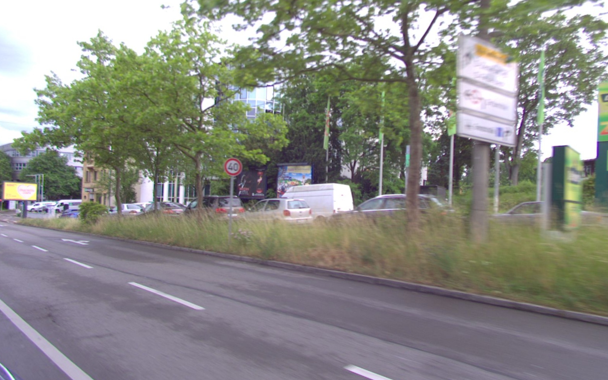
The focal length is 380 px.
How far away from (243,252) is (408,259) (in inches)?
223

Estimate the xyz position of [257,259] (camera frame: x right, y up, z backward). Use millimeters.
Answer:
(-1306, -1928, -10962)

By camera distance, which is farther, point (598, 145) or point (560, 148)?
point (598, 145)

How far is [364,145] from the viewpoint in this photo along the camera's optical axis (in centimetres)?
2861

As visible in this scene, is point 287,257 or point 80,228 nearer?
point 287,257

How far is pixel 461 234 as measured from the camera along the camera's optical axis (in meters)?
8.59

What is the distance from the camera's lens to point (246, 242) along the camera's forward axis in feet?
40.4

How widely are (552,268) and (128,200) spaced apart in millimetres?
54790

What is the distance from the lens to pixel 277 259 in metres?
10.6

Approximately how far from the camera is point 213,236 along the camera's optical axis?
14862mm

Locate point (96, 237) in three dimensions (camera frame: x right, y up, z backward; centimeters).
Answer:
(-1182, -265, -2258)

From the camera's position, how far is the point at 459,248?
7367mm

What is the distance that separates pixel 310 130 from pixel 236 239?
60.6 ft

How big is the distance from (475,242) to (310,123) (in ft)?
80.3

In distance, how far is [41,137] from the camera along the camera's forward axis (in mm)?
20159

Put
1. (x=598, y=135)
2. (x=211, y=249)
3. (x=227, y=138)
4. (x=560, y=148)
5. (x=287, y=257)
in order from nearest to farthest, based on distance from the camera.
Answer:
(x=560, y=148) → (x=287, y=257) → (x=211, y=249) → (x=227, y=138) → (x=598, y=135)

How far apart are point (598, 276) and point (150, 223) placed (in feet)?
54.4

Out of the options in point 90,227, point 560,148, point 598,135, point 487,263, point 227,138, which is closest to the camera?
point 487,263

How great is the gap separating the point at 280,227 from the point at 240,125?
6.77 meters

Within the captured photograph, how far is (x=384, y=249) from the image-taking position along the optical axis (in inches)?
335

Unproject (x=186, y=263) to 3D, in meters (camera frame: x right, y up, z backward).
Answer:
(-3.48, -2.10, -11.53)

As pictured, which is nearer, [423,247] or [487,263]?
[487,263]

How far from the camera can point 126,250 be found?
1568 cm
